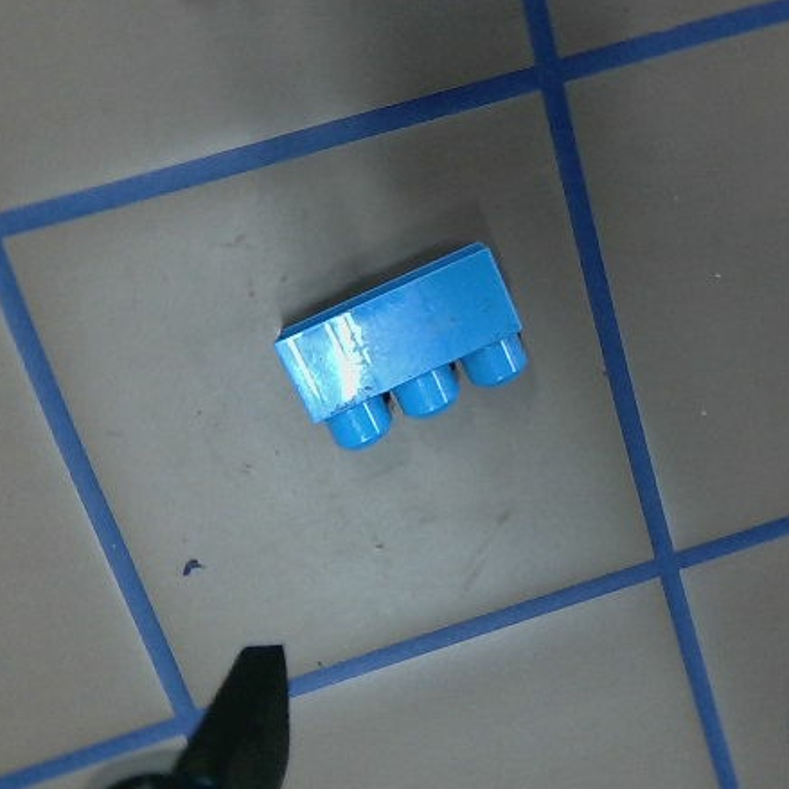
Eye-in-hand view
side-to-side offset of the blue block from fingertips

Left 4.9 cm

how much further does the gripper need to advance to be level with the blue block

Roughly 18.3 cm

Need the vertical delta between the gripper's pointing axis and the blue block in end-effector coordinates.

Up 4.5 cm

